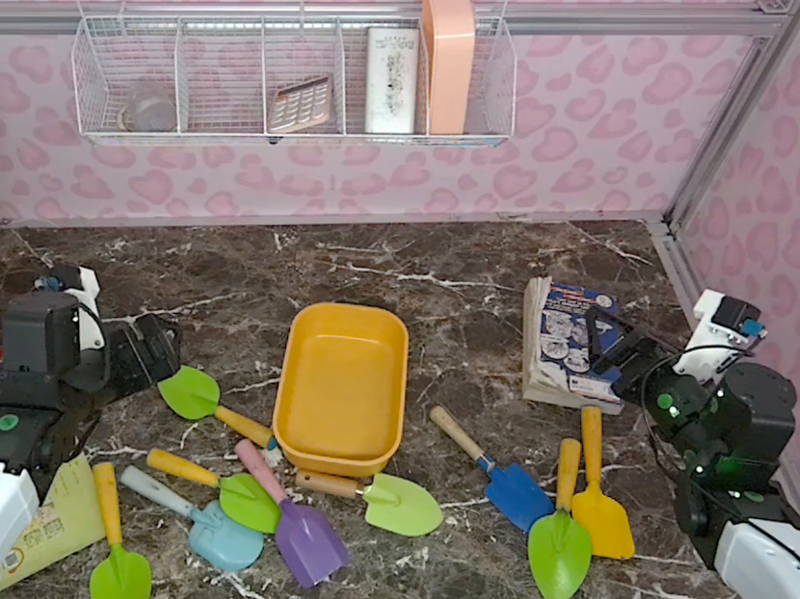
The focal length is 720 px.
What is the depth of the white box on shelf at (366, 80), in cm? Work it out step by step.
Physical span ≈ 13.8 cm
Endpoints: (366, 134), (367, 27)
Span in pixels = √((367 - 366)² + (134 - 27)²) = 107 px
Depth = focal length × physical span / span in pixels = 720 × 13.8 / 107 = 92.9 cm
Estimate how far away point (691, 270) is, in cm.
122.1
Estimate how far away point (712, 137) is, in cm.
112.8
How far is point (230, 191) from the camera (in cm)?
123.6
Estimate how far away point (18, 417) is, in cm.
56.0
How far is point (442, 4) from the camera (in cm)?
84.6
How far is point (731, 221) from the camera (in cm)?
114.9
